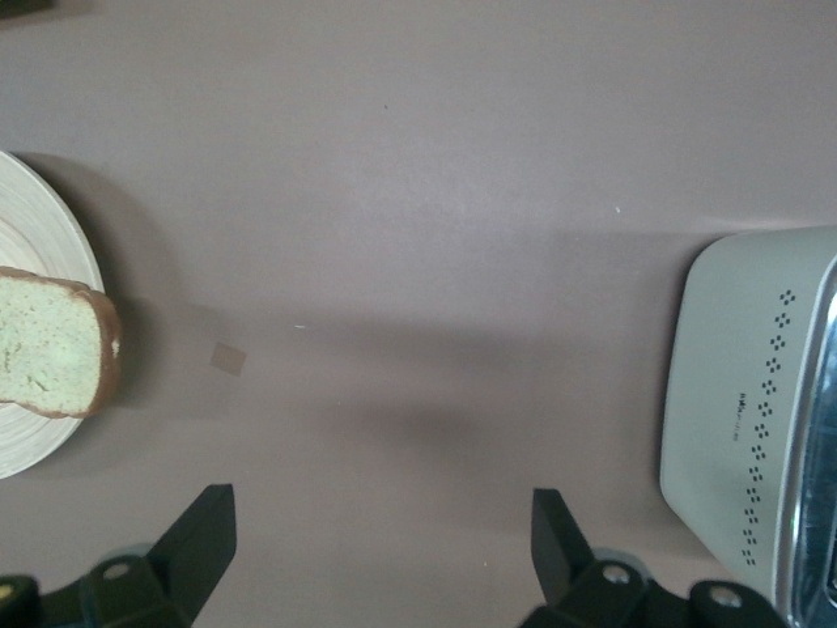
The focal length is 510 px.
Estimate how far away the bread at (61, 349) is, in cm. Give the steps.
Physical size ~ 11.7 cm
Endpoints: (61, 279), (61, 419)
Size in pixels = 419 - 279 = 140 px
Distance from the camera = focal length * physical size / size in pixels = 510 * 11.7 / 140 = 42.6 cm
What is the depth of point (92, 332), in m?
0.408
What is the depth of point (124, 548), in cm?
48.3
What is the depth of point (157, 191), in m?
0.446
